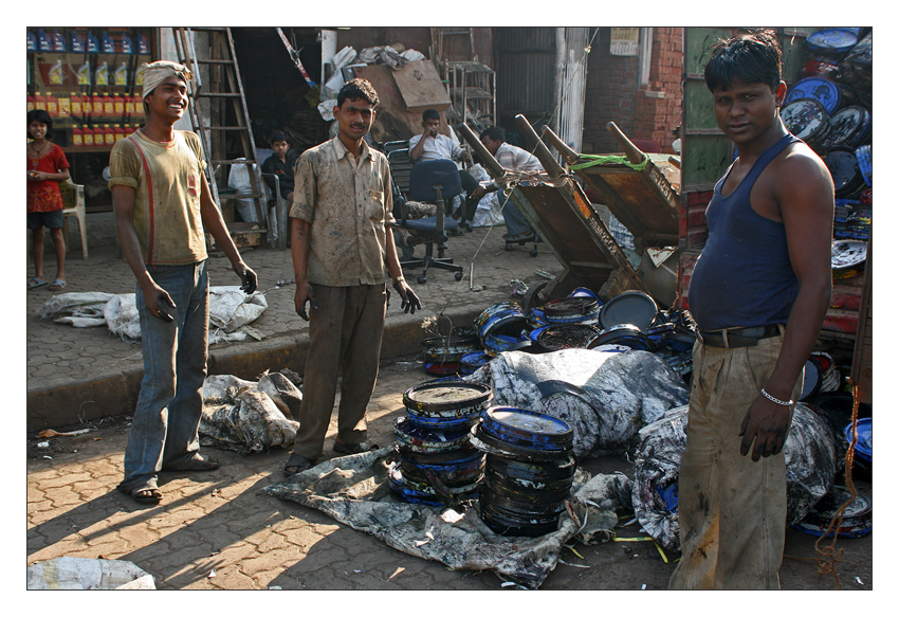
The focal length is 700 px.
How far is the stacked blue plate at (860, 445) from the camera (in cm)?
379.9
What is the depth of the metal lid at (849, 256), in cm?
495.3
